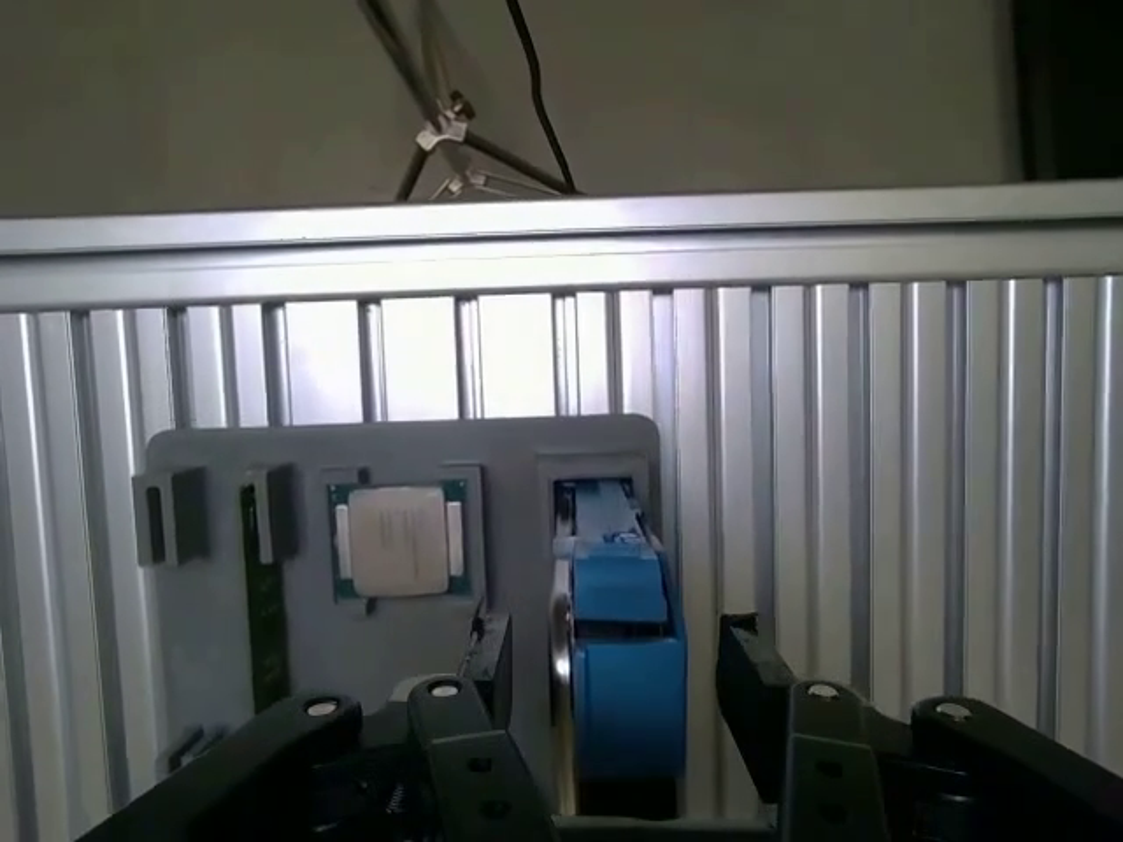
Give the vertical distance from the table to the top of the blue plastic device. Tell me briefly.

Its top is 159 mm up.

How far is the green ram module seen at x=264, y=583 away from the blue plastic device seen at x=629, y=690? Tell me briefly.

Just about 187 mm.

